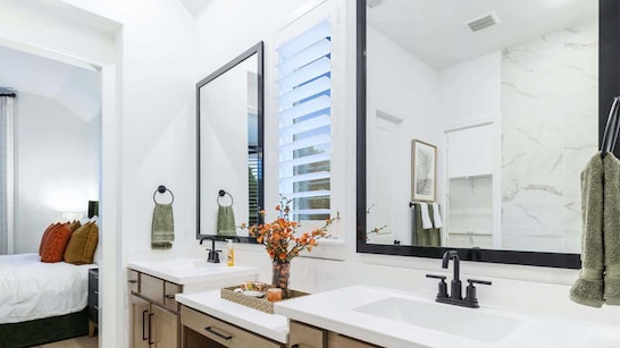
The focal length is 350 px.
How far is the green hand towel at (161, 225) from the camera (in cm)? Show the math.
Endpoints: (162, 203), (162, 249)
Physical span ≈ 35.0 cm
Span in pixels = 249 - 203 = 46 px
Distance from the camera = focal length * physical span / span in pixels = 350 * 35.0 / 46 = 266.3 cm
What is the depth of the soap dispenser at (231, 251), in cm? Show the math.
Endpoints: (230, 239), (230, 266)
Physical span ≈ 18.4 cm
Span in pixels = 266 - 239 = 27 px
Distance from the camera = focal length * physical span / span in pixels = 350 * 18.4 / 27 = 238.5 cm
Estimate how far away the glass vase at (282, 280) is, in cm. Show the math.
Endpoints: (284, 262), (282, 298)
Physical span ≈ 17.6 cm
Span in pixels = sqrt((284 - 282)^2 + (298 - 262)^2) = 36 px
Distance from the camera = focal length * physical span / span in pixels = 350 * 17.6 / 36 = 171.1 cm
